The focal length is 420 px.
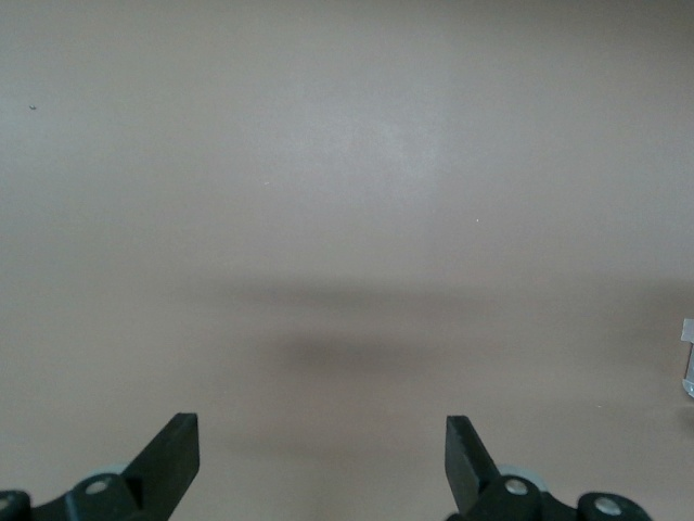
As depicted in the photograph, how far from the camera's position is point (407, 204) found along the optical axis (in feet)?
1.76

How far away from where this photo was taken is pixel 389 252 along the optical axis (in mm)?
547

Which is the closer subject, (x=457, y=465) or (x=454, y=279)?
(x=457, y=465)

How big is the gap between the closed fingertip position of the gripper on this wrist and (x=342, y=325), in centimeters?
39.8

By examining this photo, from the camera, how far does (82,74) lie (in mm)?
523

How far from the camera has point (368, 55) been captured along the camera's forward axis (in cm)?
51.2

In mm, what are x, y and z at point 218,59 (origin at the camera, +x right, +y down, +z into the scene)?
(-163, -255, 517)

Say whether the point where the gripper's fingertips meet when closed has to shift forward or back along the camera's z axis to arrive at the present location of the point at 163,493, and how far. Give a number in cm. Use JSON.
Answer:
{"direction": "back", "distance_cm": 4.0}

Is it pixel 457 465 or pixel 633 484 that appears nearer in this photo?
pixel 457 465

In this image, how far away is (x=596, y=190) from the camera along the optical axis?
529 mm

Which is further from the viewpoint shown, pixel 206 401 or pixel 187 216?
pixel 206 401

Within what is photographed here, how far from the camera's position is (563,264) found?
1.783 feet

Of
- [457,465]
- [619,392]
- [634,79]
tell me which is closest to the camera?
[457,465]

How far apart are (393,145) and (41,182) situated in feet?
1.51

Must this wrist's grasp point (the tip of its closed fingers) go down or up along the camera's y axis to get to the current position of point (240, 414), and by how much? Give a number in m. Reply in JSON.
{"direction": "down", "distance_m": 0.145}

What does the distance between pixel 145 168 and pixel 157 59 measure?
13.6cm

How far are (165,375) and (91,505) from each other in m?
0.53

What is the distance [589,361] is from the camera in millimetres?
562

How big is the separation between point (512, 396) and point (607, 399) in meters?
0.13

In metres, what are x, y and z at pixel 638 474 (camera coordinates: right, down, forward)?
(0.403, 0.293, 0.584)

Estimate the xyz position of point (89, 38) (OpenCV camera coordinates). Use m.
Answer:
(-0.323, -0.281, 0.516)

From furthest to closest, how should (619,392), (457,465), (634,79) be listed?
(619,392) > (634,79) > (457,465)

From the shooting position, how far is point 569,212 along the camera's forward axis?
533mm

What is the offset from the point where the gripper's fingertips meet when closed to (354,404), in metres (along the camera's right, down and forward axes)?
(0.015, 0.129, 0.414)

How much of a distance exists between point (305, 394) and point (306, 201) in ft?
0.86

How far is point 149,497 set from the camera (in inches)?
4.59

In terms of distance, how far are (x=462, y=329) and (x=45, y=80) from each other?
0.62 meters
